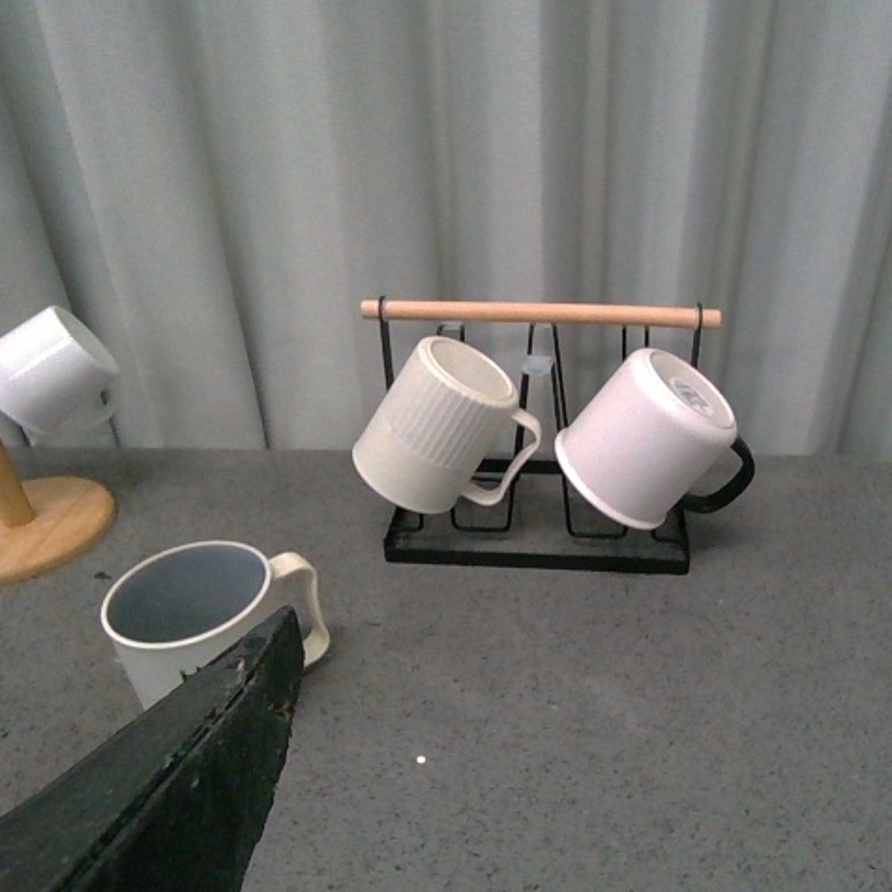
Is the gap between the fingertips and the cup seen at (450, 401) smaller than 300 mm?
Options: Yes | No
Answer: No
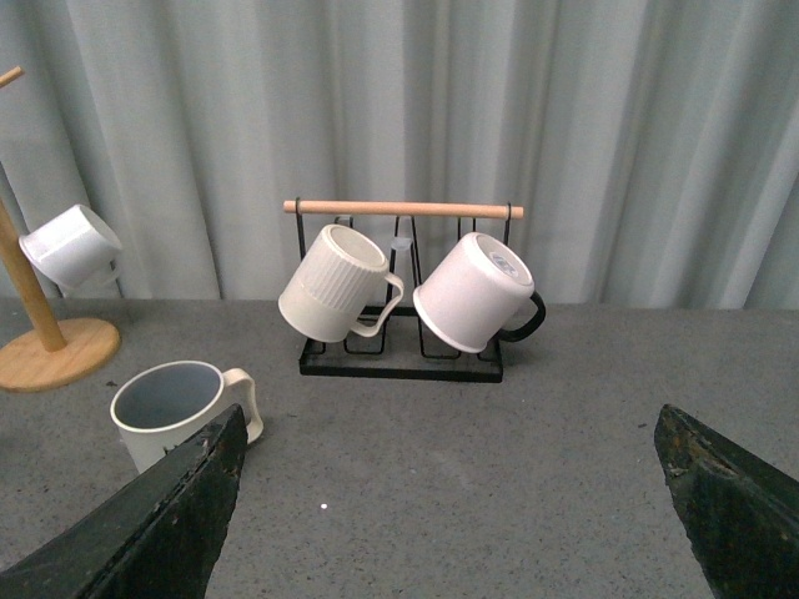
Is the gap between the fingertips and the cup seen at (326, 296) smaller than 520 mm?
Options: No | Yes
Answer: Yes
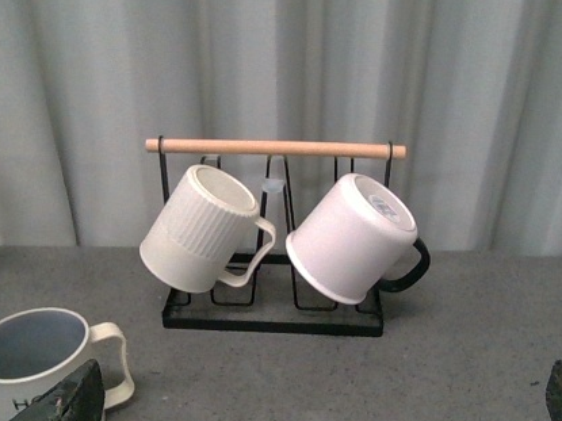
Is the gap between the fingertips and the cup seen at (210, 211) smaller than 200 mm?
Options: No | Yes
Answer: No
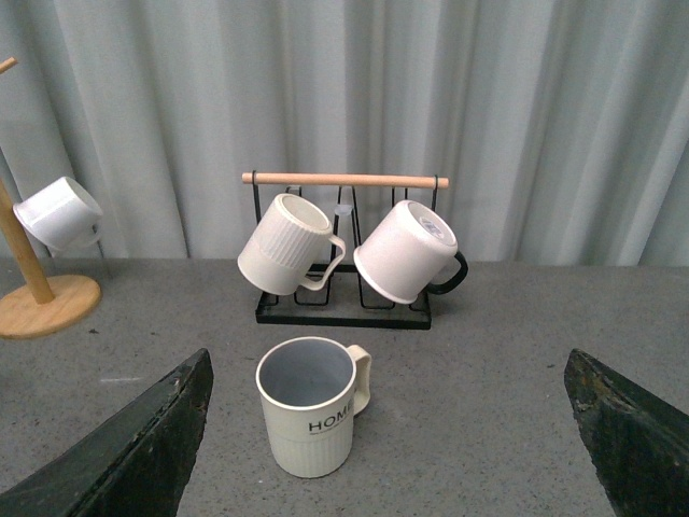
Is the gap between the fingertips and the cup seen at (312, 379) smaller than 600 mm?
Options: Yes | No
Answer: Yes
